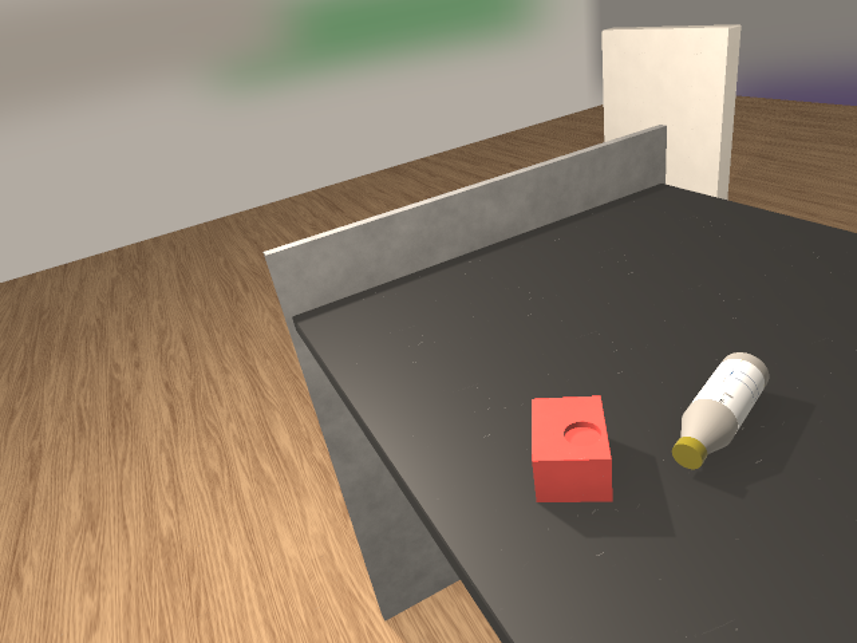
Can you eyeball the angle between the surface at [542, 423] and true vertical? 90°
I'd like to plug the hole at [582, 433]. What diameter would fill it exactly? 1.5 inches
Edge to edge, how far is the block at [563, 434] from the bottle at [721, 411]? 2.5 inches
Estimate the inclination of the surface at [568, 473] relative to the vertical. 0°
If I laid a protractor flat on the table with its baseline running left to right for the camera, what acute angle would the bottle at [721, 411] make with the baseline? 48°
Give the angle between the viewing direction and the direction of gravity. 61°
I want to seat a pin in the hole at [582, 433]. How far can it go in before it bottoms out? 0.3 inches
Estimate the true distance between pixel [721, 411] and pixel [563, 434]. 6.4 inches
